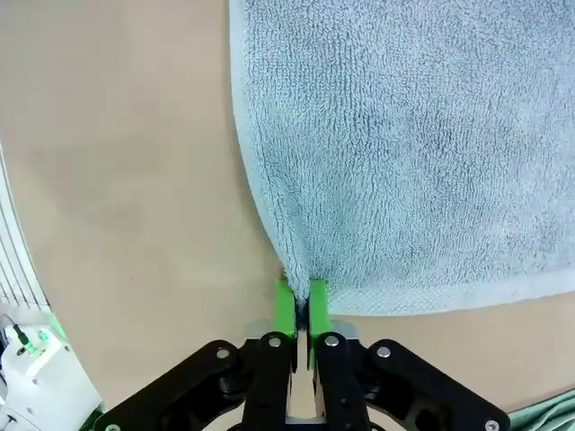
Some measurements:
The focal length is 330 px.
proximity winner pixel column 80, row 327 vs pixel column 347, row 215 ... pixel column 347, row 215
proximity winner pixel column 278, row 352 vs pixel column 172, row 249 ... pixel column 278, row 352
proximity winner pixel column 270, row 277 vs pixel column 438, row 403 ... pixel column 438, row 403
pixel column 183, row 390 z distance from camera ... 8.7 cm
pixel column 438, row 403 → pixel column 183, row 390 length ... 7.8 cm
